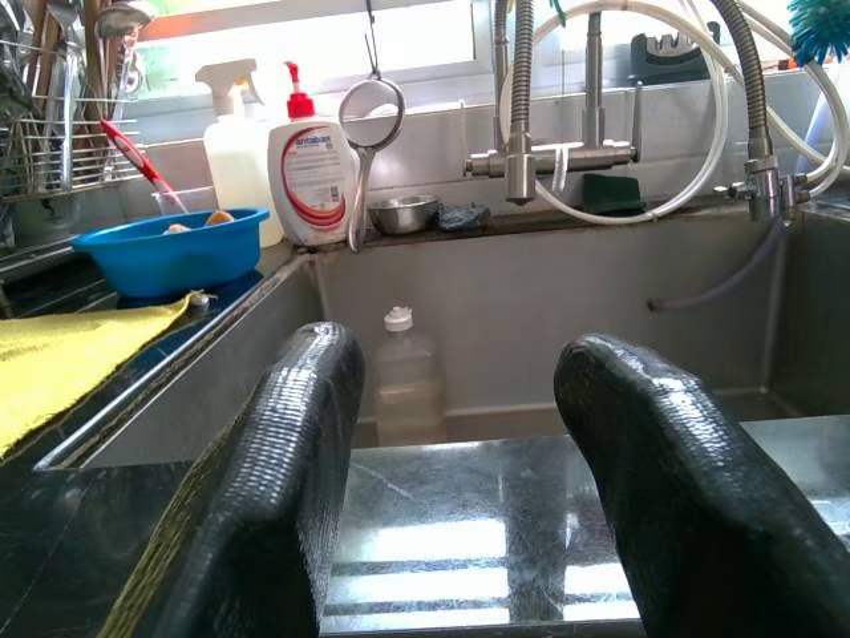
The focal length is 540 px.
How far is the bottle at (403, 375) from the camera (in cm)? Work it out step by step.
Real span: about 6.5 cm
Edge pixels: (377, 378), (438, 373)
Apparent span = sqrt((438 - 377)^2 + (378 - 373)^2) = 61 px
Distance = focal length * real span / apparent span = 540 * 6.5 / 61 = 57.5 cm
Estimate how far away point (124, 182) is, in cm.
56.0
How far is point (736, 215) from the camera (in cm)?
54.9
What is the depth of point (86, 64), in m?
0.514
